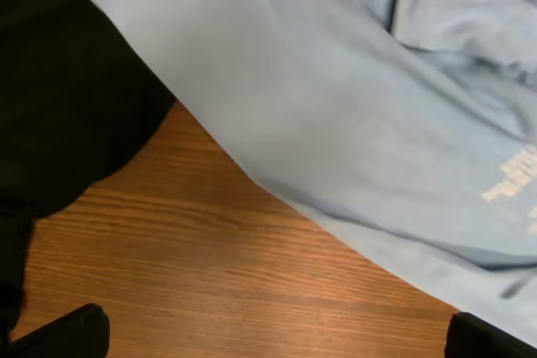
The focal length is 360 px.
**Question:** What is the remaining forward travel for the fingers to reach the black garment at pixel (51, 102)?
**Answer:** Around 15.7 centimeters.

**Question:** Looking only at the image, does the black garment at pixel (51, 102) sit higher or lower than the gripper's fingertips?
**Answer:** Higher.

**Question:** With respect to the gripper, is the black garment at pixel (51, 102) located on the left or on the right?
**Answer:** Left.

